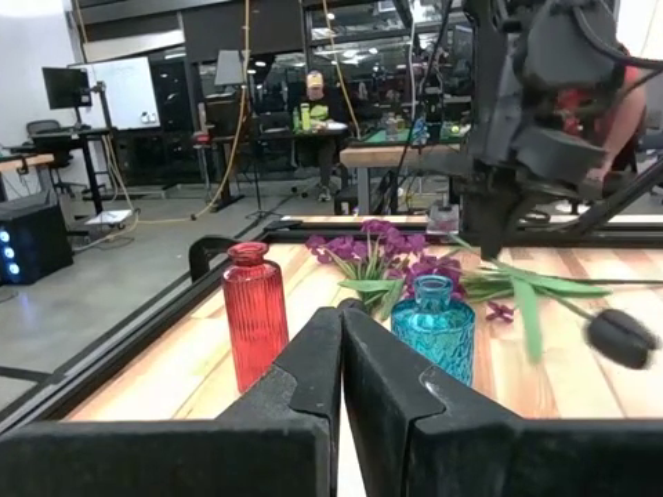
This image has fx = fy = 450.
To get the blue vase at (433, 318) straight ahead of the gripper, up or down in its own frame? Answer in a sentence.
Go down.
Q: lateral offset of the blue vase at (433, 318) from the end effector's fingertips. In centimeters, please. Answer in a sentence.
I'd say 9.0 cm to the right.
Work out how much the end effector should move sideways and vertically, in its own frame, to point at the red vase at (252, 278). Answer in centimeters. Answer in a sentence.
Move 4.8 cm to the left and 9.0 cm down.
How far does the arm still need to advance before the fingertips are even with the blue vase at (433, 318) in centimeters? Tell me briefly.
About 19.8 cm, forward only.
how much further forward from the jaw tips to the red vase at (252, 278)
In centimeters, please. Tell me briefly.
Roughly 24.3 cm.
